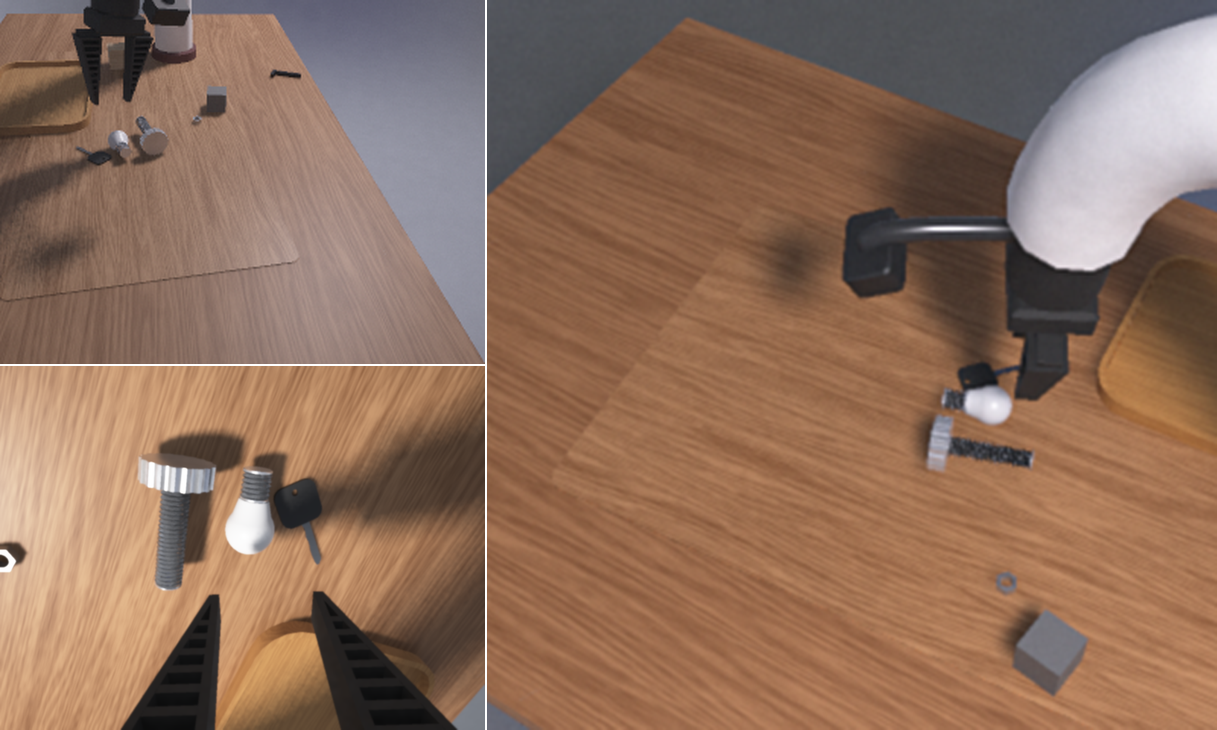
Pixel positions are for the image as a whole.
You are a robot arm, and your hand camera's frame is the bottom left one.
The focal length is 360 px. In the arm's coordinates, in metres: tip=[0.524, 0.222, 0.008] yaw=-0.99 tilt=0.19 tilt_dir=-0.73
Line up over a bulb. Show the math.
Bulb: at (251, 513)
Where the gripper would land: (240, 549)
Gap right in the picture: about 0.003 m
Gap up in the picture: about 0.032 m
Picture right, in the arm's axes = (cos(yaw), sin(yaw)) = (cos(-0.99), sin(-0.99)) = (0.549, -0.836)
Picture up, in the arm's axes = (-sin(yaw), cos(yaw)) = (0.836, 0.549)
Move = gap right * picture right + gap up * picture up = 0.003 * (0.549, -0.836) + 0.032 * (0.836, 0.549) = (0.028, 0.015) m
New position = tip + move = (0.524, 0.222) + (0.028, 0.015) = (0.552, 0.237) m
Distance to move = sqrt(0.028^2 + 0.015^2) = 0.032 m
Already lined up (within 0.02 m)? 0.032 >= 0.02, so no
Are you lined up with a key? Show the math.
Key: at (300, 509)
Where the gripper would land: (240, 549)
Gap right in the picture: about 0.038 m
Gap up in the picture: about 0.024 m
Picture right, in the arm's axes = (cos(yaw), sin(yaw)) = (cos(-0.99), sin(-0.99)) = (0.549, -0.836)
Picture up, in the arm's axes = (-sin(yaw), cos(yaw)) = (0.836, 0.549)
Move = gap right * picture right + gap up * picture up = 0.038 * (0.549, -0.836) + 0.024 * (0.836, 0.549) = (0.041, -0.019) m
New position = tip + move = (0.524, 0.222) + (0.041, -0.019) = (0.565, 0.203) m
Distance to move = sqrt(0.041^2 + (-0.019)^2) = 0.045 m
Lined up (within 0.02 m)? 0.045 >= 0.02, so no
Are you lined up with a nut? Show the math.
Nut: at (11, 556)
Where the gripper would land: (240, 549)
Gap right in the picture: about -0.128 m
Gap up in the picture: about 0.013 m
Picture right, in the arm's axes = (cos(yaw), sin(yaw)) = (cos(-0.99), sin(-0.99)) = (0.549, -0.836)
Picture up, in the arm's axes = (-sin(yaw), cos(yaw)) = (0.836, 0.549)
Move = gap right * picture right + gap up * picture up = -0.128 * (0.549, -0.836) + 0.013 * (0.836, 0.549) = (-0.059, 0.114) m
New position = tip + move = (0.524, 0.222) + (-0.059, 0.114) = (0.465, 0.336) m
Distance to move = sqrt((-0.059)^2 + 0.114^2) = 0.128 m
Lined up (within 0.02 m)? 0.128 >= 0.02, so no
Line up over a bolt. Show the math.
Bolt: at (173, 506)
Where the gripper would land: (240, 549)
Gap right in the picture: about -0.038 m
Gap up in the picture: about 0.039 m
Picture right, in the arm's axes = (cos(yaw), sin(yaw)) = (cos(-0.99), sin(-0.99)) = (0.549, -0.836)
Picture up, in the arm's axes = (-sin(yaw), cos(yaw)) = (0.836, 0.549)
Move = gap right * picture right + gap up * picture up = -0.038 * (0.549, -0.836) + 0.039 * (0.836, 0.549) = (0.012, 0.053) m
New position = tip + move = (0.524, 0.222) + (0.012, 0.053) = (0.536, 0.275) m
Distance to move = sqrt(0.012^2 + 0.053^2) = 0.054 m
Already lined up (within 0.02 m)? 0.054 >= 0.02, so no
